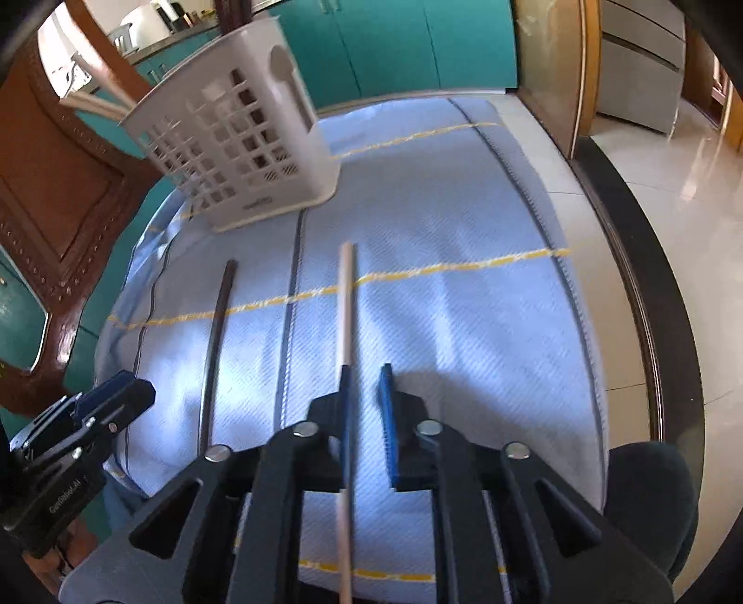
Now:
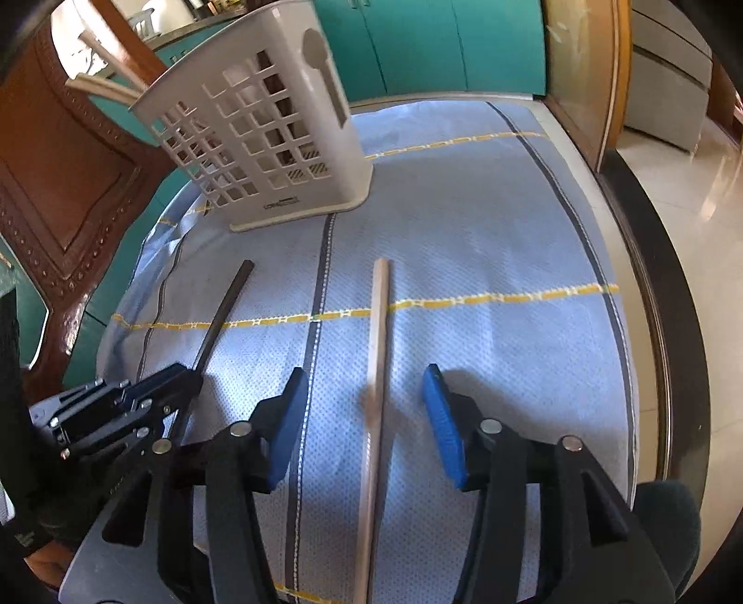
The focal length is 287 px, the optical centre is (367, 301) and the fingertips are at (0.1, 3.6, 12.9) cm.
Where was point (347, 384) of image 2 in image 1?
[319, 353]
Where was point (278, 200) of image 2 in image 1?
[256, 200]
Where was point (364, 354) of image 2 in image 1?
[334, 324]
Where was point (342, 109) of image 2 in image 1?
[309, 115]
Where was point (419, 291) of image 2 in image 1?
[380, 267]
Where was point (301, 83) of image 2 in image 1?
[269, 95]
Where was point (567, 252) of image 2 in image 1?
[516, 224]
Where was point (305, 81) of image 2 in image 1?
[273, 93]
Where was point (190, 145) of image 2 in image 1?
[175, 154]
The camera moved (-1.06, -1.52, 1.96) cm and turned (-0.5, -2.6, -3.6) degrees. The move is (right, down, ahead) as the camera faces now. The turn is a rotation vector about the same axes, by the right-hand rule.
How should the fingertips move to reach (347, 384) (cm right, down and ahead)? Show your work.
Match in image 1: (319, 353)
Lens distortion: small
Corrected for the turn = (319, 353) rotated by (0.5, 2.6, 3.6) degrees = (329, 347)
Disparity in y = 347 - 384 = -37 px
Pixels from centre = 347 - 301 = 46 px
Depth = (focal length * move down - pixels from centre * move ahead) / disparity = (287 * (-1.52) - 46 * 1.96) / (-37) = (-436.24 - 90.16) / (-37) = -526.4 / (-37) = 14.2 cm
Right of the camera = (x - centre x) * depth / focal length = (347 - 367) * 14.2 / 287 = -1.0 cm
Down from the camera = (y - centre y) * depth / focal length = (384 - 301) * 14.2 / 287 = 4.1 cm
From the fingertips = (right, down, depth) - fingertips = (-1.0, 4.1, 14.2) - (0.1, 3.6, 12.9) = (-1.1, 0.5, 1.3) cm
Is that point where the fingertips would close? maybe
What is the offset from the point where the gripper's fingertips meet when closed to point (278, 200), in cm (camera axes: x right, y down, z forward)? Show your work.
Match in image 1: (256, 200)
Lens distortion: too large to triangulate
Depth by eye ≈ 20.2 cm
Right of the camera ≈ -6.7 cm
Down from the camera ≈ -7.7 cm
From the fingertips = (right, down, depth) - fingertips = (-6.7, -7.7, 20.2) - (0.1, 3.6, 12.9) = (-6.8, -11.3, 7.3) cm
Is that point where the fingertips would close? no
